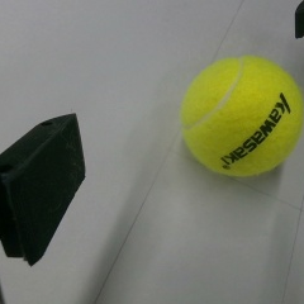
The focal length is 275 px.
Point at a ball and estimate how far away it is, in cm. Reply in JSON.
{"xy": [242, 115], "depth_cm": 12.5}
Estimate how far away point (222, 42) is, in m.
0.228
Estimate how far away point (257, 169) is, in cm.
14.0
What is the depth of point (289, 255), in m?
0.160
